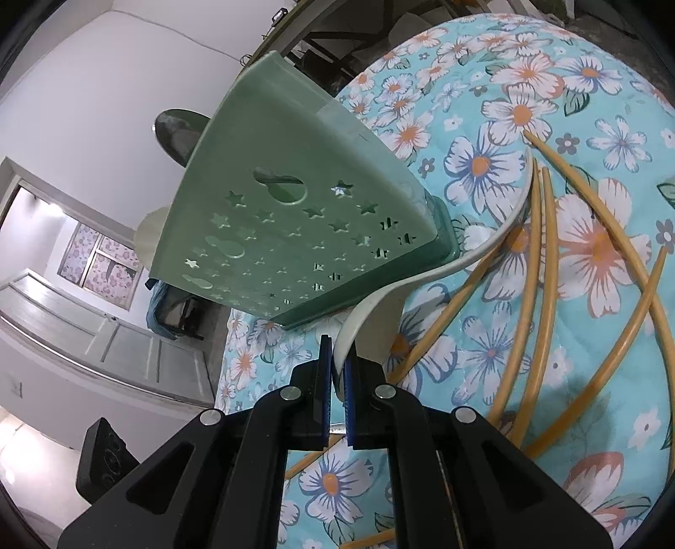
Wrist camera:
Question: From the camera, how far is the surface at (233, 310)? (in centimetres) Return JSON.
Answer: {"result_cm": 35.3}

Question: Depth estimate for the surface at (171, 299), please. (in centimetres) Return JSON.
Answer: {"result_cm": 200.0}

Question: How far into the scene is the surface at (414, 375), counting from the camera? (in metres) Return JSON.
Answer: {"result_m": 0.129}

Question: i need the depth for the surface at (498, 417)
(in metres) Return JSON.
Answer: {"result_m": 0.084}

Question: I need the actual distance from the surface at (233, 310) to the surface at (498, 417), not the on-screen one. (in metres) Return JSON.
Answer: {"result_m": 0.346}

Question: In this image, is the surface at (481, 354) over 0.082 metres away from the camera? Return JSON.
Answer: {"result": true}

